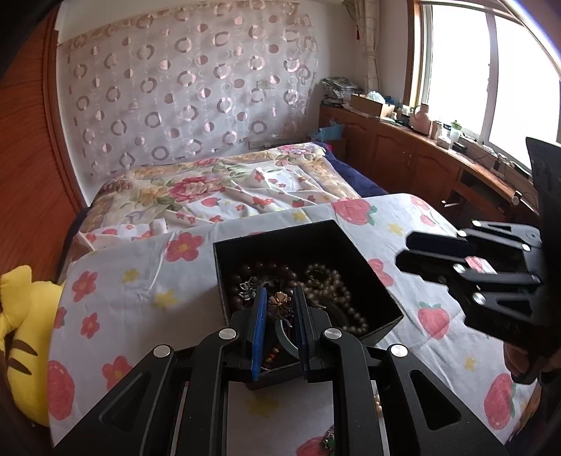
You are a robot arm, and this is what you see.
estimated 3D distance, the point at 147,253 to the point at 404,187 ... 154.7 centimeters.
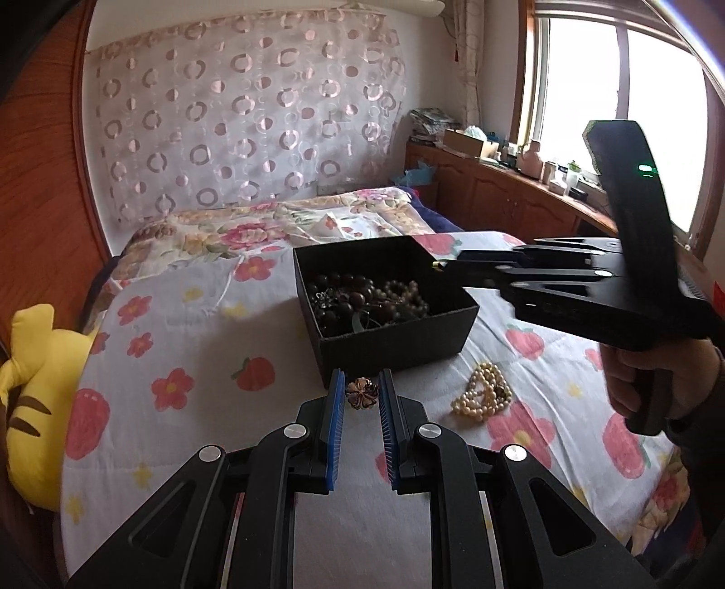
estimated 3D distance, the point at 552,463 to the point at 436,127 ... 223.1 centimeters.
